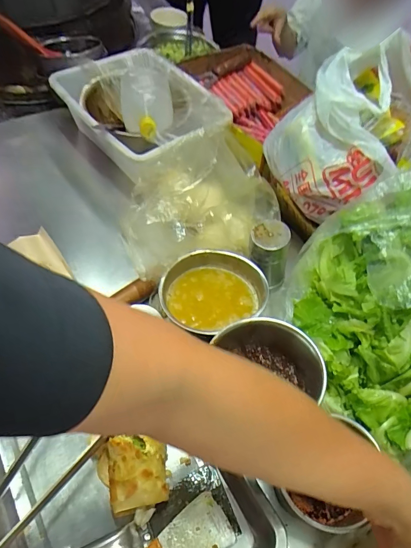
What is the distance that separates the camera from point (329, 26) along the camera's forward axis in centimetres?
92.9

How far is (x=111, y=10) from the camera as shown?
34.30 inches

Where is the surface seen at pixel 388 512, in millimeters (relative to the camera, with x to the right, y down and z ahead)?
(150, 195, 247)

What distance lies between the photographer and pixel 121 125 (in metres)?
0.74

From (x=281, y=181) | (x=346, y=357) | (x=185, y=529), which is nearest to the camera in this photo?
(x=185, y=529)

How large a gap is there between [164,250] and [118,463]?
318mm

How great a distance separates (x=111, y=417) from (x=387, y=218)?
46.1cm

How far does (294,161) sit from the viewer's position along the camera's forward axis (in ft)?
1.96

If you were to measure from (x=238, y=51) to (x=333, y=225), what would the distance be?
1.656 ft

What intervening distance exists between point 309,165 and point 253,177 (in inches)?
4.50

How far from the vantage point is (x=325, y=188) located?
0.57 metres

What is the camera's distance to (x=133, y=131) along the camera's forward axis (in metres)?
0.72

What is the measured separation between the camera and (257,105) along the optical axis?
2.844 ft

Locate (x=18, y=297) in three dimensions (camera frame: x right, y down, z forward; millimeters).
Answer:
(-85, 14, 171)

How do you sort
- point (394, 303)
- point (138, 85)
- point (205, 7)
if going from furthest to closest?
point (205, 7)
point (138, 85)
point (394, 303)

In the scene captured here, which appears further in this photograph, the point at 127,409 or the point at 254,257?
the point at 254,257

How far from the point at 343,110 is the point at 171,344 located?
463mm

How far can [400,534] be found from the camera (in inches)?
9.86

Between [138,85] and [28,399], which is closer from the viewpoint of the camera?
[28,399]

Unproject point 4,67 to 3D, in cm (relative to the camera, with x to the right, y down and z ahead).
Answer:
(-37.7, -36.5, 81.5)

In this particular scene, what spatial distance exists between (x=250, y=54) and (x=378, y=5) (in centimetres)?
27.4

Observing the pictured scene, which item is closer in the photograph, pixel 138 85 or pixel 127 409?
pixel 127 409

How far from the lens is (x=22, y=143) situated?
76.9cm
